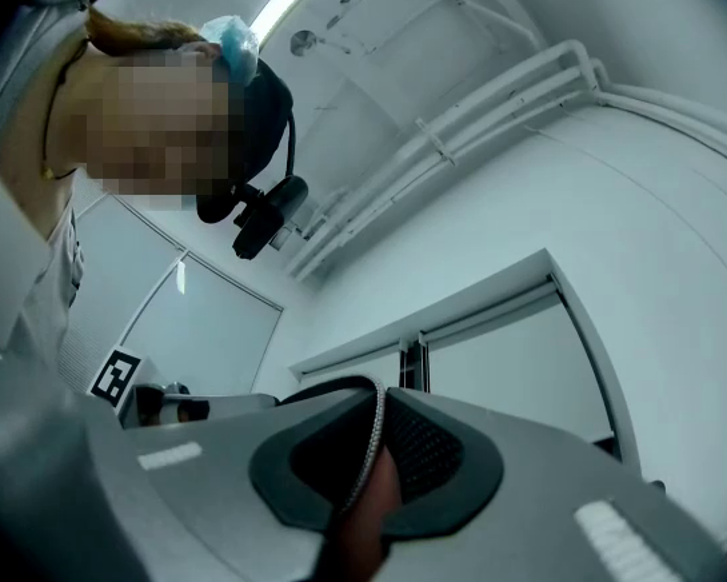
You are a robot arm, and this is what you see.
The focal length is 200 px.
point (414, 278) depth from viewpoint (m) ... 1.09
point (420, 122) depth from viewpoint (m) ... 1.03
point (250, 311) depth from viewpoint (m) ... 1.85
